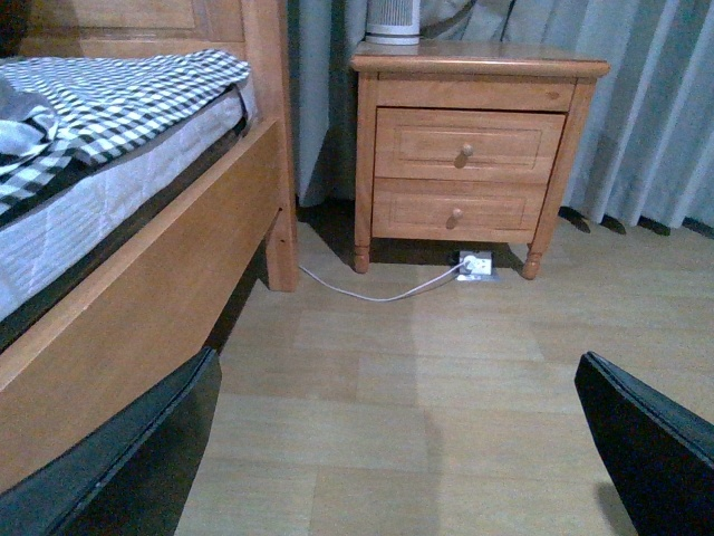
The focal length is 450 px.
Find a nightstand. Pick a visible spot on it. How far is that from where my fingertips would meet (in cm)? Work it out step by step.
Where the fingertips would meet: pixel (395, 368), depth ≈ 10.2 cm
Nightstand: pixel (470, 127), depth ≈ 87.9 cm
Ahead = object depth - fingertip depth = 87.9 - 10.2 = 77.7 cm
Right of the fingertips ≈ 21.6 cm
Down from the fingertips ≈ -31.1 cm
Total distance = √(ahead² + right² + down²) = √(77.7² + 21.6² + (-31.1)²) = 86.4 cm
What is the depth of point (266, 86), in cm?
78.6
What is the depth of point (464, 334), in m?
0.900
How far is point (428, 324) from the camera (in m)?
0.927
